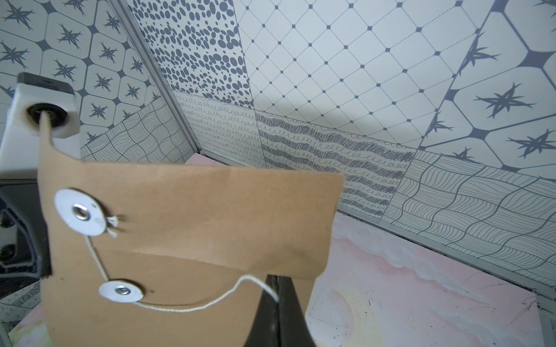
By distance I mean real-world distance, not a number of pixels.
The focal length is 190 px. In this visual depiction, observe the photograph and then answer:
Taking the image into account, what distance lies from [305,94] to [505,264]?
62.1 cm

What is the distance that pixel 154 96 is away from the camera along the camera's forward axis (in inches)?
27.99

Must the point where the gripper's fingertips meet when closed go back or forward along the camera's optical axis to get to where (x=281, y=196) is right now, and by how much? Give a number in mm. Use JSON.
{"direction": "back", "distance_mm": 18}

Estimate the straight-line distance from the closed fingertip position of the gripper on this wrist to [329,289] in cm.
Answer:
47.5

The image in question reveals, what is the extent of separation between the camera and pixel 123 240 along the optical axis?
0.101m

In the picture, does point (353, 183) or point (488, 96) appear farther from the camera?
point (353, 183)

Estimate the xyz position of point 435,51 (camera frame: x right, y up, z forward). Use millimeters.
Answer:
(243, 166, 294)

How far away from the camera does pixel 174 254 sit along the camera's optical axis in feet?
0.333

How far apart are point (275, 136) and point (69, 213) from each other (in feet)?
1.719

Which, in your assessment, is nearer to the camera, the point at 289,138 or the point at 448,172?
the point at 448,172

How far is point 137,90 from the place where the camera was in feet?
2.154

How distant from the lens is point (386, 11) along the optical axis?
0.293 metres

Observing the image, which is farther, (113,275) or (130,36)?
(130,36)

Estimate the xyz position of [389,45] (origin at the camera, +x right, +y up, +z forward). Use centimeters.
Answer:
(18.6, 18.8, 31.6)

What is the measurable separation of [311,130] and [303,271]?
44.9 cm

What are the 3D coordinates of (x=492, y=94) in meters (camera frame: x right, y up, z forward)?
(0.328, 0.105, 0.293)

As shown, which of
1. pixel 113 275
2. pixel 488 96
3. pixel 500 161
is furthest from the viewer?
pixel 500 161

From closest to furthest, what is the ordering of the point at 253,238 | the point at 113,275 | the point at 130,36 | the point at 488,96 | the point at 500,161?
1. the point at 253,238
2. the point at 113,275
3. the point at 488,96
4. the point at 500,161
5. the point at 130,36

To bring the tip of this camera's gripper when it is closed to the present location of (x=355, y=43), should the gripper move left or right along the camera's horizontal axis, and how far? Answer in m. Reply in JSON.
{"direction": "right", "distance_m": 0.139}

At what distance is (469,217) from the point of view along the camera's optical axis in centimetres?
44.0

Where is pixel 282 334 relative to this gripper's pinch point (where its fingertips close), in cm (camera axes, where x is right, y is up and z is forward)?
(0.2, 0.3, -3.4)

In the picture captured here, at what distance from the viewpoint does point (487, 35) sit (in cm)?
25.9

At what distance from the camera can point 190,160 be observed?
86.2cm

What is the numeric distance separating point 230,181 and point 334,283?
521 mm

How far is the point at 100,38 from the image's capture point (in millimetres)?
542

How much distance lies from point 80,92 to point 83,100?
1.9 cm

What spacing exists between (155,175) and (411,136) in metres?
0.454
